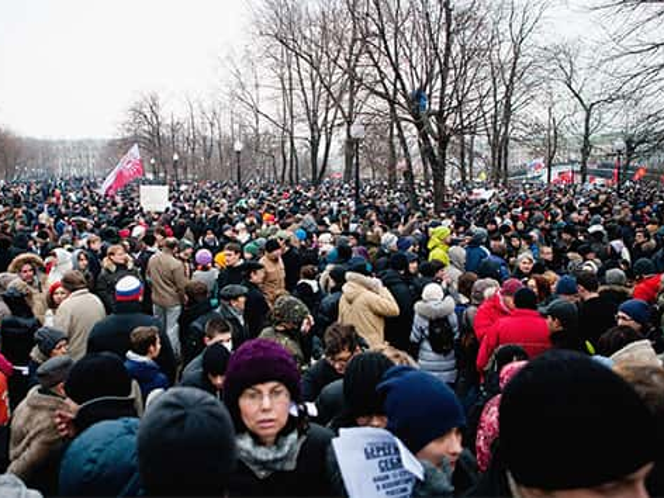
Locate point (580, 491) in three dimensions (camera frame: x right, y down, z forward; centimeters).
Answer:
(66, 65, 144)

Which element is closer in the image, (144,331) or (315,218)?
(144,331)

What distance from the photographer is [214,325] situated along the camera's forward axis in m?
4.27

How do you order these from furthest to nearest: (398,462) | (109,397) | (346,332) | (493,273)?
(493,273) > (346,332) > (109,397) > (398,462)

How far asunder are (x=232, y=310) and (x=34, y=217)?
15.2m

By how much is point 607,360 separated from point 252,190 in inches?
1385

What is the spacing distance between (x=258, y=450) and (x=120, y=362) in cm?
124

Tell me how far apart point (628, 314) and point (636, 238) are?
7.43 meters

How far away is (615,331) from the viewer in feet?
14.1

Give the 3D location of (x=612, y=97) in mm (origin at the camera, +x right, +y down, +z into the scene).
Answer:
(7307, -3961, 14073)

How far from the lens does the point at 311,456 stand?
222 cm

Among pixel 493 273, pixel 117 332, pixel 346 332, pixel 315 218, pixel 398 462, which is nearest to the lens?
pixel 398 462

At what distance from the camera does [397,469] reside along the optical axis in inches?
81.1

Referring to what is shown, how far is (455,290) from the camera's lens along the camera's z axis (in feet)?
23.4

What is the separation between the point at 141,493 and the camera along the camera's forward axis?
6.79ft

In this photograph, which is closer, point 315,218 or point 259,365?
point 259,365

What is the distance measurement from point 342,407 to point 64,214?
60.9 feet

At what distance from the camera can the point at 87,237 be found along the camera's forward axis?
9.52 meters

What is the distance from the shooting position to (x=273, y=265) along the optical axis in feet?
25.1

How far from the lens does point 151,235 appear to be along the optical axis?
9313 mm

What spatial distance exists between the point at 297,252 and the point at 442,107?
9.92 m

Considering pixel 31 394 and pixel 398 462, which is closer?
pixel 398 462

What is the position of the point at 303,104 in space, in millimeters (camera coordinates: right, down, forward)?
(-2606, -12776, 45315)
